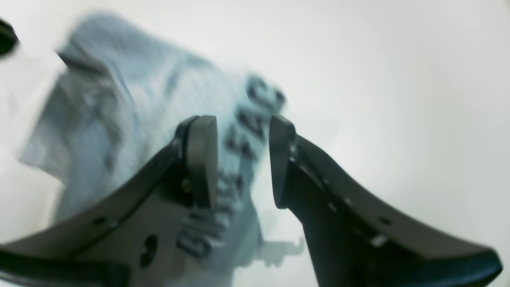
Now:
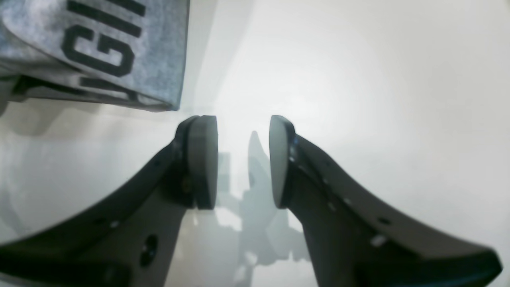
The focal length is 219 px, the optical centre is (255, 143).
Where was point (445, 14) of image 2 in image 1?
[434, 163]
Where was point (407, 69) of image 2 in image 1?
[406, 198]
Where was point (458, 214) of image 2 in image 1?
out of view
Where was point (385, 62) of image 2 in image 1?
[390, 191]
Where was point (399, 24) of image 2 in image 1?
[401, 165]
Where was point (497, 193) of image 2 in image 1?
out of view
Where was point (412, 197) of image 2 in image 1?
out of view
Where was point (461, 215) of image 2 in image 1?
out of view
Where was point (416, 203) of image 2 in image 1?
out of view
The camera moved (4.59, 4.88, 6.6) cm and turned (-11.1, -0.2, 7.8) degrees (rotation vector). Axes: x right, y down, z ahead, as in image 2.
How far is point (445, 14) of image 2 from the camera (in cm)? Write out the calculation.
Match in image 1: (434, 163)
Lens distortion: small
Corrected for the turn = (434, 163) rotated by (11.1, 0.2, -7.8) degrees = (436, 96)
Disparity in y = 96 − 14 = 82 px
Pixels from centre = 96 − 143 = -47 px
Depth = (focal length × move down − pixels from centre × move ahead) / disparity = (219 × 4.88 − (-47) × 6.6) / 82 = (1068.72 − (-310.2)) / 82 = 1378.92 / 82 = 16.8 cm
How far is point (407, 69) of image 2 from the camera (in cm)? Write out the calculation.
Match in image 1: (406, 198)
Lens distortion: small
Corrected for the turn = (406, 198) rotated by (11.1, 0.2, -7.8) degrees = (407, 134)
Disparity in y = 134 − 69 = 65 px
Pixels from centre = 134 − 143 = -9 px
Depth = (focal length × move down − pixels from centre × move ahead) / disparity = (219 × 4.88 − (-9) × 6.6) / 65 = (1068.72 − (-59.4)) / 65 = 1128.12 / 65 = 17.4 cm
